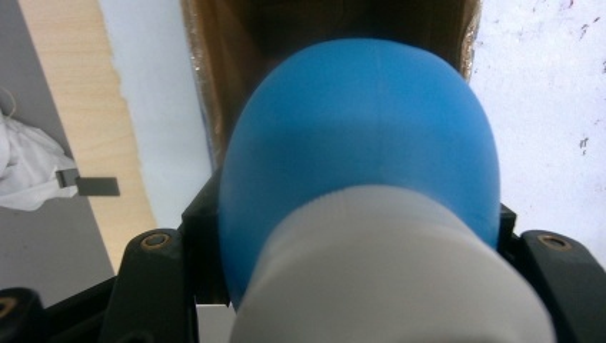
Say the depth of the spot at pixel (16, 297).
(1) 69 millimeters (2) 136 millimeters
1
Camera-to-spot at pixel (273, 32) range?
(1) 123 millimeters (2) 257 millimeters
2
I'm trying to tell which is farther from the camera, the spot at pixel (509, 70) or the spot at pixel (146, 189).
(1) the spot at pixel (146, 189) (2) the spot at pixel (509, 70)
1
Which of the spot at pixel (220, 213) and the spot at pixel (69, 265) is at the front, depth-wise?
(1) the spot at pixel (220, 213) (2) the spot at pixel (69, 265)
1
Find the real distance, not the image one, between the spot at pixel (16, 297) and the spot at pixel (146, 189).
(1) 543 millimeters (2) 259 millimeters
2
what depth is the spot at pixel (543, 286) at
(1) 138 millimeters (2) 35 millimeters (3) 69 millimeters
3
